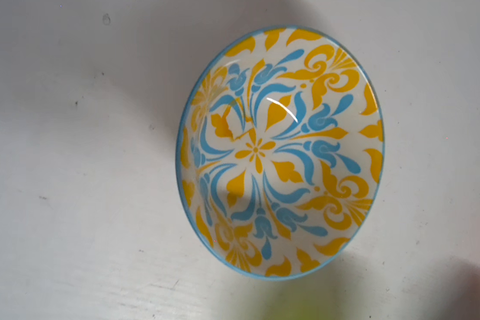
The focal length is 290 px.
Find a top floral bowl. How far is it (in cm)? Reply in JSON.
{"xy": [281, 136], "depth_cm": 20.1}
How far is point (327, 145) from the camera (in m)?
0.19
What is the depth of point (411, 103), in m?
0.24
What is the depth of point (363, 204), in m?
0.17
